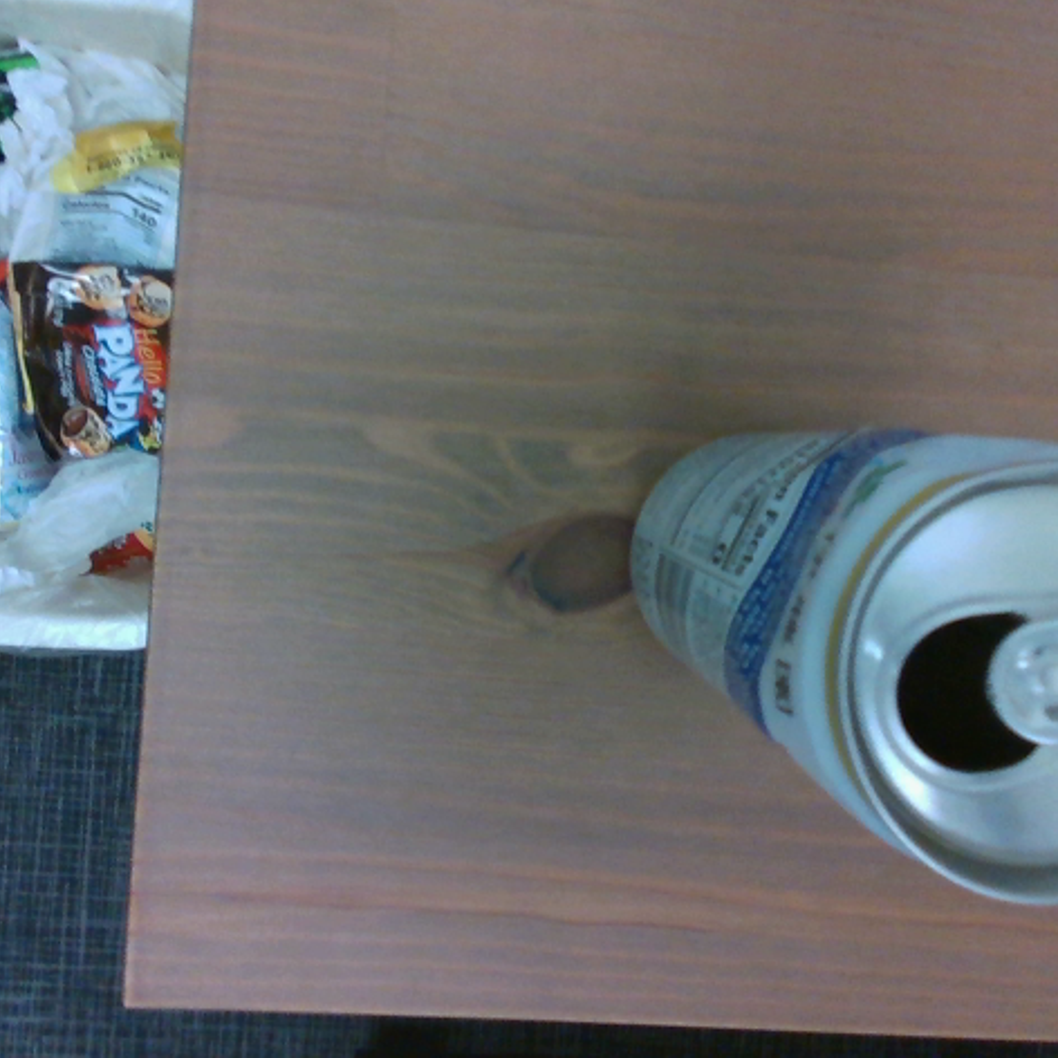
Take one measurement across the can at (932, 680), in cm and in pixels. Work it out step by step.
Real span ≈ 5.8 cm
Edge pixels: (932, 438), (932, 866)
Span in the image = 866 − 438 = 428 px
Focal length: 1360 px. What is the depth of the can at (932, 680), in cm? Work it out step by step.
Depth = focal length × real span / span in the image = 1360 × 5.8 / 428 = 18.4 cm
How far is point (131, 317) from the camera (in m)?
0.68
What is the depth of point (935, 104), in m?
0.31
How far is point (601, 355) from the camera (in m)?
0.30
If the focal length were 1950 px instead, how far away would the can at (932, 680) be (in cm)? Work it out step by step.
Depth = focal length × real span / span in the image = 1950 × 5.8 / 428 = 26.4 cm
